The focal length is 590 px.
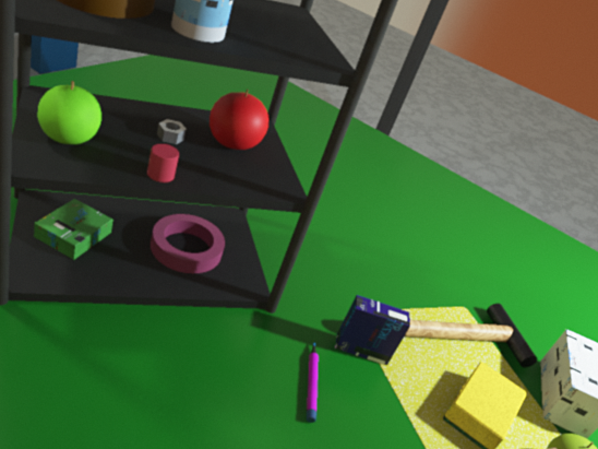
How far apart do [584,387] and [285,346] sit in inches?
15.78

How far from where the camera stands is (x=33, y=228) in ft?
2.671

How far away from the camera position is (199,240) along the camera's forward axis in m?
0.908

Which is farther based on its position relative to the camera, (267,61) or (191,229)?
(191,229)

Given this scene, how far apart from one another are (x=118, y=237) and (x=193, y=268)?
0.412 feet

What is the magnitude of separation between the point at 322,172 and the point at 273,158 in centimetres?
12.4

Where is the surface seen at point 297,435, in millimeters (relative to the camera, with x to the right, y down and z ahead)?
(-3, 250, 702)

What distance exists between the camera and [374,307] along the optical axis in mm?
802

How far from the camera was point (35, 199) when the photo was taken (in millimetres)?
866

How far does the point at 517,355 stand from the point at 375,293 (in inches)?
9.02

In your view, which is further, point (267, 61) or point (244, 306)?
point (244, 306)

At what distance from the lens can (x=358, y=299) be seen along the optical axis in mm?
804

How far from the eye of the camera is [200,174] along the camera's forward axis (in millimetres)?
730

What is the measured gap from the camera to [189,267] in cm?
83.5

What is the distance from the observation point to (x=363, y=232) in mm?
1097

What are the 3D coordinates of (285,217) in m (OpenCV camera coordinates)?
(-0.025, -0.012, 1.057)
